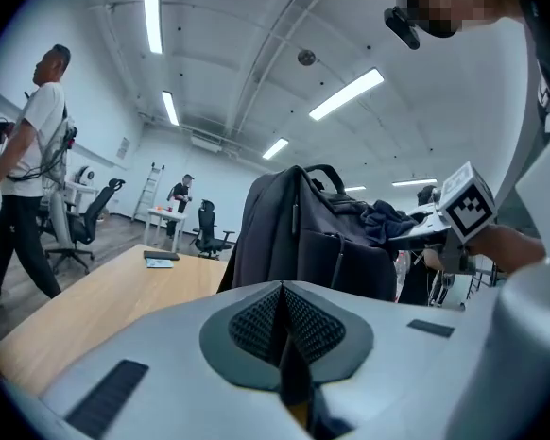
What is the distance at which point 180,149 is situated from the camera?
148.19 inches

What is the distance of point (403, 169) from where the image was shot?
11.330 feet

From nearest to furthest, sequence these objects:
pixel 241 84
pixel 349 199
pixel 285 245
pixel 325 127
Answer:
pixel 285 245
pixel 349 199
pixel 241 84
pixel 325 127

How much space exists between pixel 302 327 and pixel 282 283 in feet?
0.115

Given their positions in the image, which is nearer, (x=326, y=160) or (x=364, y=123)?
(x=364, y=123)

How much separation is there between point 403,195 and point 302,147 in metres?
3.982

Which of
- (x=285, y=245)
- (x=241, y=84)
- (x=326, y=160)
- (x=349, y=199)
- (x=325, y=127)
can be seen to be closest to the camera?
(x=285, y=245)

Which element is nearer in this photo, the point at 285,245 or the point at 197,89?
the point at 285,245

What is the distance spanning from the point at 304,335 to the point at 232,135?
4853 millimetres

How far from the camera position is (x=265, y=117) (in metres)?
3.122

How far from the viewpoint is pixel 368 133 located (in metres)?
2.740

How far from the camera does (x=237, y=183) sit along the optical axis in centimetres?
455.3

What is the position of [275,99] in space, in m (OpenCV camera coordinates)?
(-0.010, -2.580, 2.483)

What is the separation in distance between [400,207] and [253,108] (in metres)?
5.467

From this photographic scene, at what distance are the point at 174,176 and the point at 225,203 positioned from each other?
72.08 inches

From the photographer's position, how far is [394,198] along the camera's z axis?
418.2 centimetres

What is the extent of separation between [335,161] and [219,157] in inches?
154.02

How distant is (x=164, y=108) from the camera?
8.464ft

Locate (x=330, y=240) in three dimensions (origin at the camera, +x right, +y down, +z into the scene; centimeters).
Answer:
(5.8, 2.2, 14.4)

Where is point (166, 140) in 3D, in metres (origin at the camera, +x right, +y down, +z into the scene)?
(-3.463, -2.481, 3.541)

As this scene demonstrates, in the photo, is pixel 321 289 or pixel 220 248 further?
pixel 220 248

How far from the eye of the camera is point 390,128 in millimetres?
2304

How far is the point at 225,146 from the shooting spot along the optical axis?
3.893m
